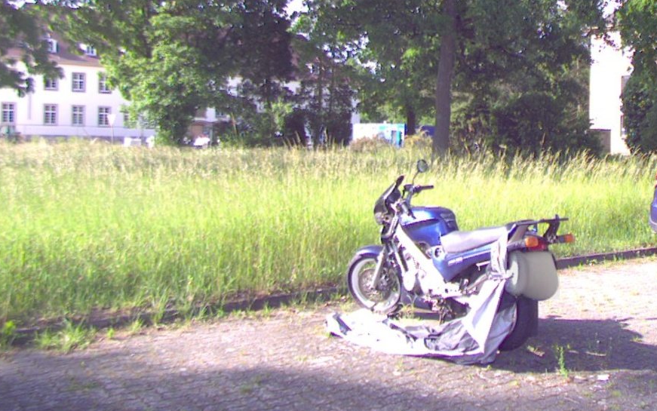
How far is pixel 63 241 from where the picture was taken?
6.99 m

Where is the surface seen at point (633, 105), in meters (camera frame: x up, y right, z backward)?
(6.38, 20.46, -47.74)

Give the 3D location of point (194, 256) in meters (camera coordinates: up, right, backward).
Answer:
(-0.43, -1.19, -7.13)

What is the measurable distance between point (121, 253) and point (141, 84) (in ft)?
140

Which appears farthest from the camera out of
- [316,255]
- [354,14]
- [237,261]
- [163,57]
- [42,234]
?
[163,57]

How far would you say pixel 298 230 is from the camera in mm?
7737

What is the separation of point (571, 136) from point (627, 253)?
84.1 feet

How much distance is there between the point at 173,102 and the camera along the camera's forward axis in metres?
47.2

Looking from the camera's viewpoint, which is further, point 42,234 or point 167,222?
point 167,222

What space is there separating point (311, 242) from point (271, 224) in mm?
454

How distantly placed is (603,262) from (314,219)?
147 inches

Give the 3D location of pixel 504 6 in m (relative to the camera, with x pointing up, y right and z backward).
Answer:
(5.53, 5.08, -20.89)

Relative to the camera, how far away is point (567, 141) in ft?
106

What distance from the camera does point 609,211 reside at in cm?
1044

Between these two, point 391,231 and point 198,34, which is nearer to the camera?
point 391,231

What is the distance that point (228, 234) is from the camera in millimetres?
7564

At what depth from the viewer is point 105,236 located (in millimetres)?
6954

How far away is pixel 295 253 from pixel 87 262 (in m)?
1.92

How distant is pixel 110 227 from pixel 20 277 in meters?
1.14

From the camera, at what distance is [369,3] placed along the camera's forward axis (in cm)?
2548

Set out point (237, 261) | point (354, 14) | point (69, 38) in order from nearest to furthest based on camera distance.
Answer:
point (237, 261), point (354, 14), point (69, 38)

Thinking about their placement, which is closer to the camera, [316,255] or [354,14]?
[316,255]

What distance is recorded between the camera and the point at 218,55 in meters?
51.5
